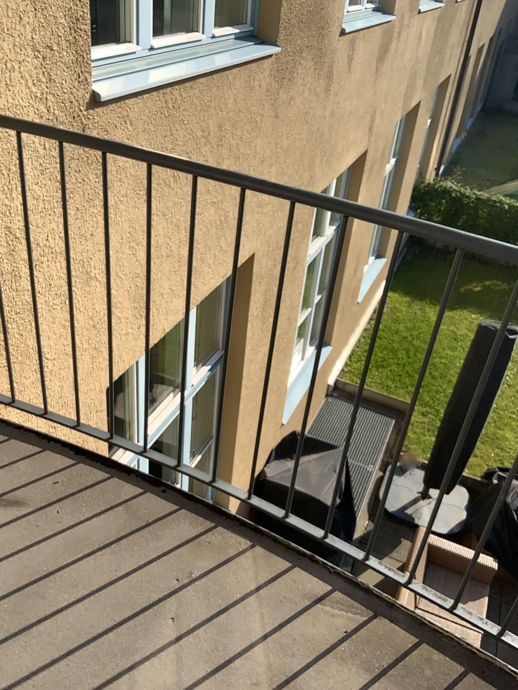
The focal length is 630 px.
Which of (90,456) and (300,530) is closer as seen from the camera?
(300,530)

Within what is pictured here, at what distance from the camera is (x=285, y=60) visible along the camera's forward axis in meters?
3.97

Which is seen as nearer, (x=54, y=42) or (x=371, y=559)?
(x=371, y=559)

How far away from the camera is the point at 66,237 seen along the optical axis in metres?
1.79

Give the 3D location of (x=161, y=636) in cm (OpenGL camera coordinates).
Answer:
(-24, -72, -157)

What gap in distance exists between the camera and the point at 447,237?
1.29 m

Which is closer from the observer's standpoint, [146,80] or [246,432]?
[246,432]

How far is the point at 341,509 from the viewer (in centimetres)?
177

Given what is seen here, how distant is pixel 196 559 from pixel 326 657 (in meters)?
0.43

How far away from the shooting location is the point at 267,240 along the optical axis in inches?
173

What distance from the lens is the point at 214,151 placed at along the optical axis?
11.0 feet

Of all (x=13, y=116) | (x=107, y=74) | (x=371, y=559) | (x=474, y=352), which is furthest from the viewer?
(x=107, y=74)

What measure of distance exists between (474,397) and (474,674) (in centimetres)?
72

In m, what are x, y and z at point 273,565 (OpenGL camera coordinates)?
(0.04, -0.62, -1.78)

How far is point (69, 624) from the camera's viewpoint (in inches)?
61.9

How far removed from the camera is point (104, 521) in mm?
1850

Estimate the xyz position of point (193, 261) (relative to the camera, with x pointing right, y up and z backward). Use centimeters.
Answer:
(-38, 49, -370)

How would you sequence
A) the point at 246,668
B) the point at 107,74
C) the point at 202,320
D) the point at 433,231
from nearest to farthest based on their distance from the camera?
the point at 433,231, the point at 246,668, the point at 107,74, the point at 202,320

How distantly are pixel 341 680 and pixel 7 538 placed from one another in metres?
0.98

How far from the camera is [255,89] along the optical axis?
366cm

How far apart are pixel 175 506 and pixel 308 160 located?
358 centimetres

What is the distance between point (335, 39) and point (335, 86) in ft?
1.28

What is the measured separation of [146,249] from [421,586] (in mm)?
1559
